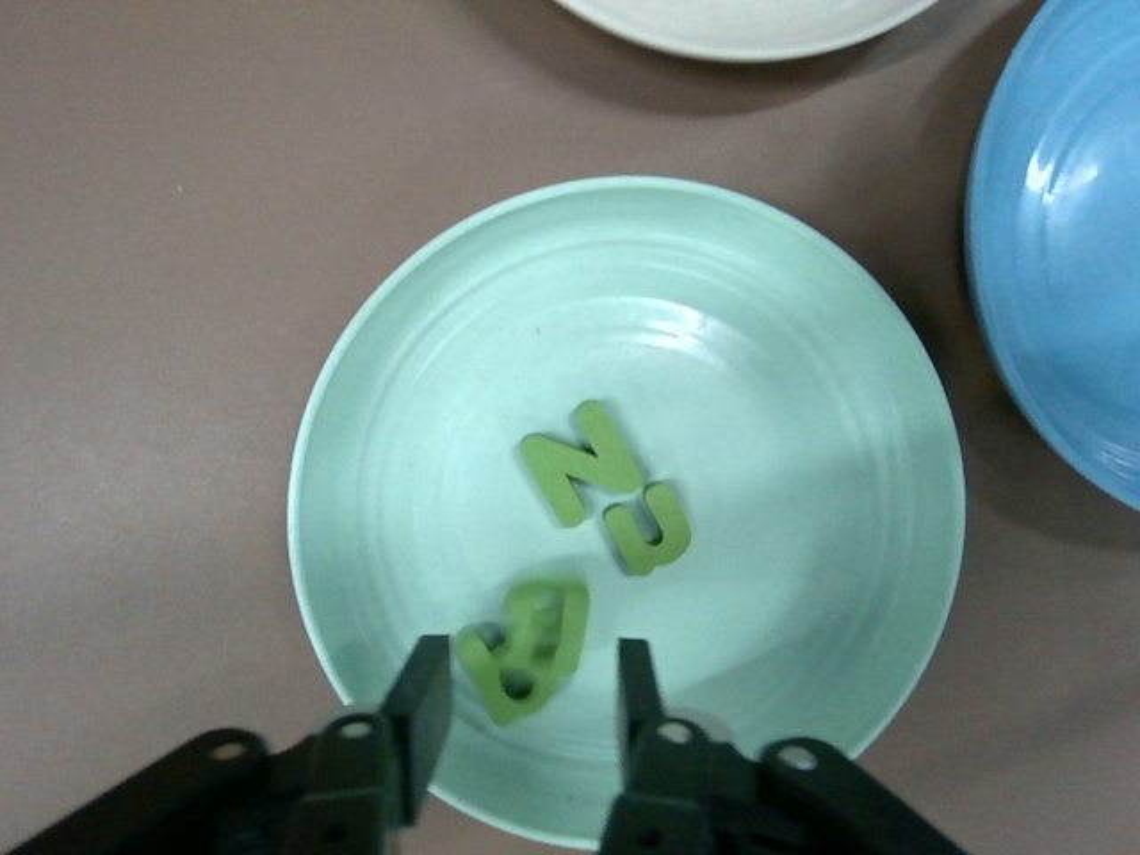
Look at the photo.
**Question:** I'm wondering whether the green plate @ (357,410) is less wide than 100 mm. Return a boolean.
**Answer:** false

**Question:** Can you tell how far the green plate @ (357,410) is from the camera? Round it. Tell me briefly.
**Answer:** The green plate @ (357,410) appears at a camera distance of 8 in.

